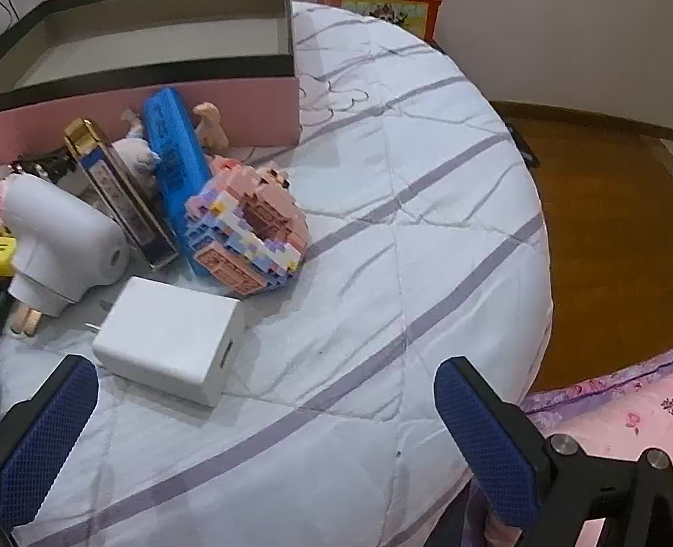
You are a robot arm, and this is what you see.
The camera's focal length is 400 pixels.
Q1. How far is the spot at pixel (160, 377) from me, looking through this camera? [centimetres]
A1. Looks like 13.2 centimetres.

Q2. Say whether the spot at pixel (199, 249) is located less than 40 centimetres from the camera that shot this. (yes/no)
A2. yes

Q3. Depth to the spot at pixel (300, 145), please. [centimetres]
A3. Maybe 23.4 centimetres.

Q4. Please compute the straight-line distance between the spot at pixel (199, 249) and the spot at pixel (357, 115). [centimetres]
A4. Somewhere around 15.6 centimetres.

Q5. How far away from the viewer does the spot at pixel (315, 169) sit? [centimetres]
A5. The spot at pixel (315, 169) sits about 22.2 centimetres away.

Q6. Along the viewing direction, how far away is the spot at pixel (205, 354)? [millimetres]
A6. About 134 millimetres.

